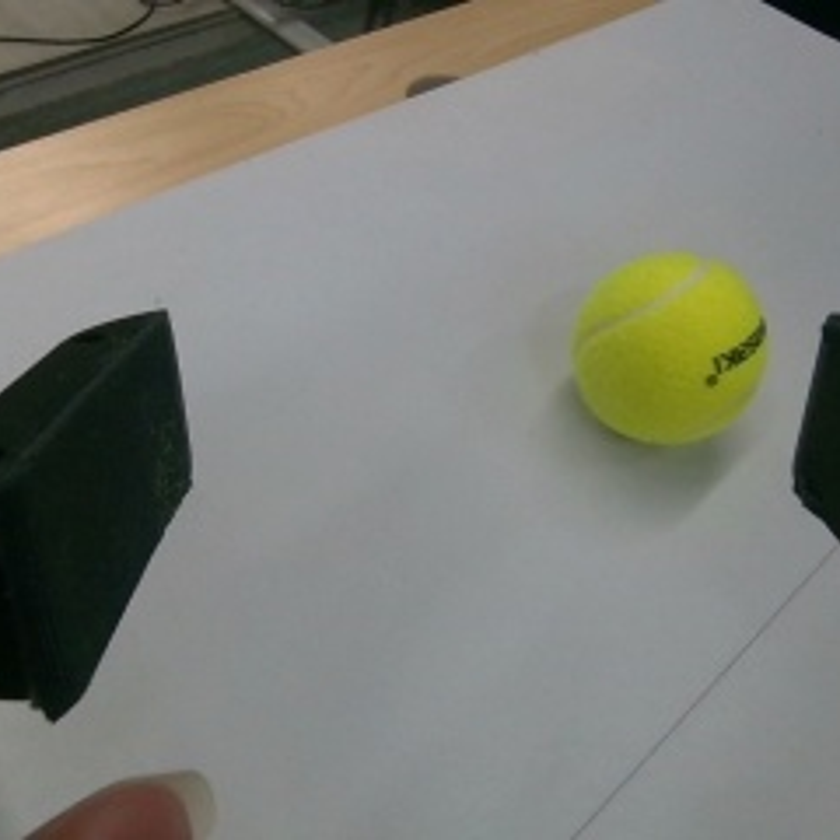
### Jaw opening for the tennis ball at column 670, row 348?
2.5 in

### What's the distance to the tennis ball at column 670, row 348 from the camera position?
9.4 in

